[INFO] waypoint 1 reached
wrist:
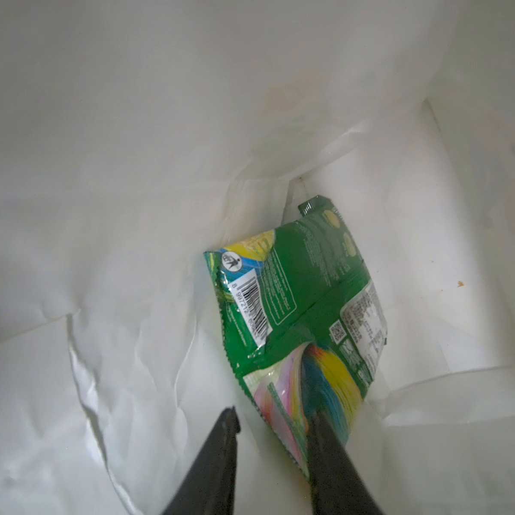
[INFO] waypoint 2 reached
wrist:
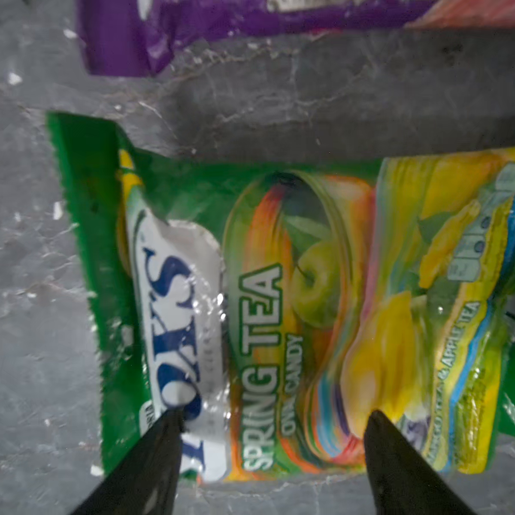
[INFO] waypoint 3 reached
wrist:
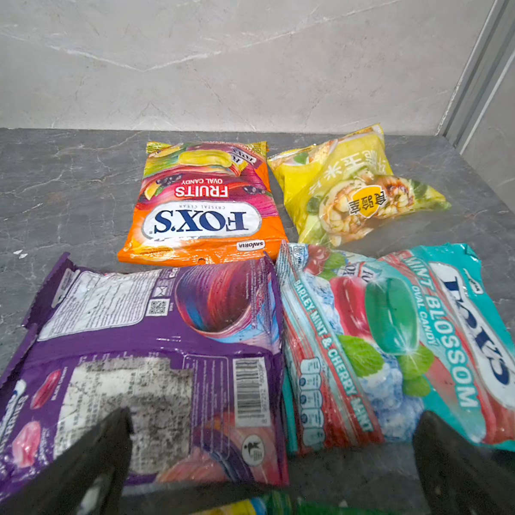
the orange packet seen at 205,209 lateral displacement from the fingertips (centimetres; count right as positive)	-6.2
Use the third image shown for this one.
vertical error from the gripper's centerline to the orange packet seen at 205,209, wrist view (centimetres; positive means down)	-1.4
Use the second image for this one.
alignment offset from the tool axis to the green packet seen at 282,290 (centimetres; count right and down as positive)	+0.1, -4.2
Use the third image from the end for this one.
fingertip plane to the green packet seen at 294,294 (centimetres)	7.3
